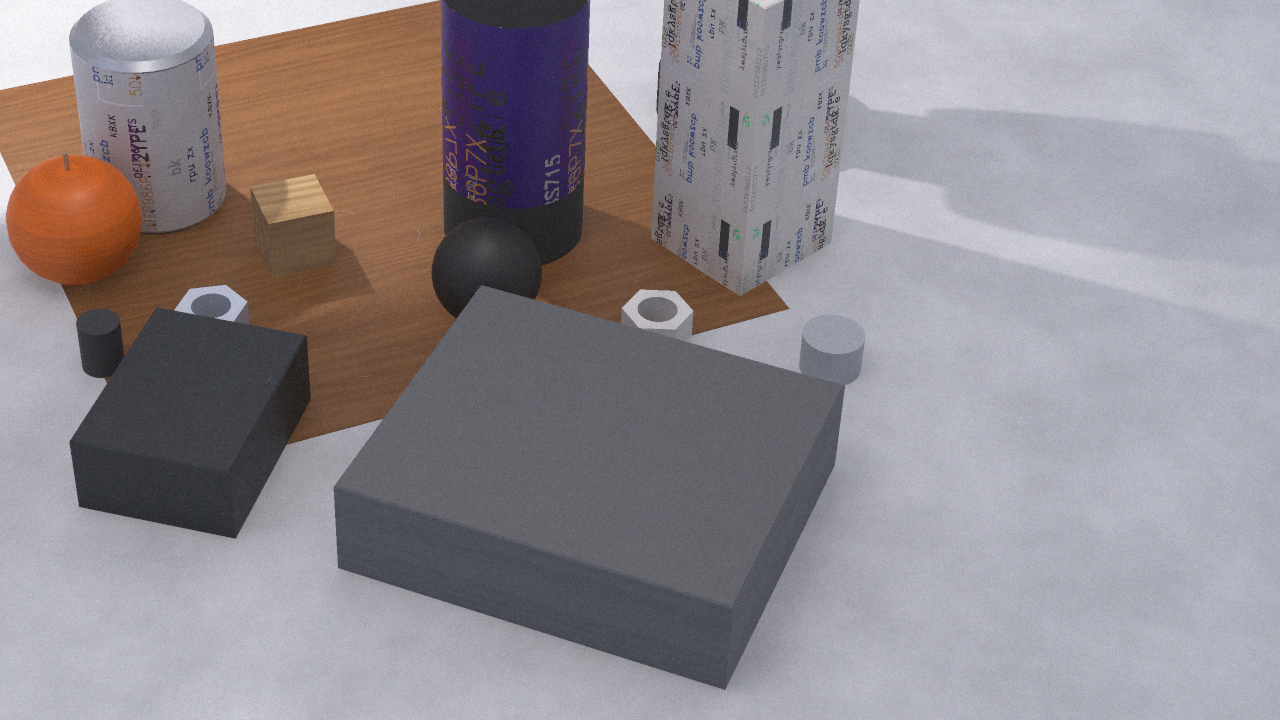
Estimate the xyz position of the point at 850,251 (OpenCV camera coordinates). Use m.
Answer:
(0.115, -0.059, 1.287)

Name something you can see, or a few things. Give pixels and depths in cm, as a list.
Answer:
- cylinder (832,349): 118.7 cm
- block (293,225): 123.1 cm

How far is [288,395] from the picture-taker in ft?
3.718

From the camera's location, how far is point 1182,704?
1040 mm

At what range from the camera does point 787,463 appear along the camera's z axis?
1.073 meters

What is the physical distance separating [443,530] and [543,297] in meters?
0.234

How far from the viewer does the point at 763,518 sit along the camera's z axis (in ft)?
3.425

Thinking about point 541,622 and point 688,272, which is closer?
point 541,622

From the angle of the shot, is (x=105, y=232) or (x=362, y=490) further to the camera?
(x=105, y=232)

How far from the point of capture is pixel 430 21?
4.758ft

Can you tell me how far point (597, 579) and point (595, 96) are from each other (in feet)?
1.474

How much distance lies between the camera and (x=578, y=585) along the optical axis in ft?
3.373

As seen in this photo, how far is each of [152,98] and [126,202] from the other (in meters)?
0.055

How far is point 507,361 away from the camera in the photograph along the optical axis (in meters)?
1.120

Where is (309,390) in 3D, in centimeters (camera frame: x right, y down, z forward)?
(-16.4, 1.5, 116.6)

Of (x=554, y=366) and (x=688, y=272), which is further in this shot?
(x=688, y=272)

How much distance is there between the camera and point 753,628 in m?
1.059

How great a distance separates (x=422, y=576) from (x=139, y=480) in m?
0.140
